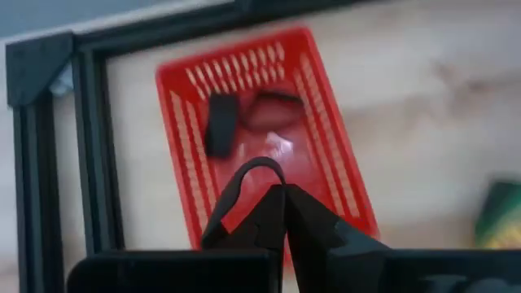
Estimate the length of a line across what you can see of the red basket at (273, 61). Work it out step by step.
Physical size ≈ 11.4 cm
Edges: (175, 172), (345, 130)
Size in the image = √((345 - 175)² + (172 - 130)²) = 175 px
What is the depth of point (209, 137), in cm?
21.1
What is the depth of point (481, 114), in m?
0.225
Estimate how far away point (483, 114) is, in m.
0.225
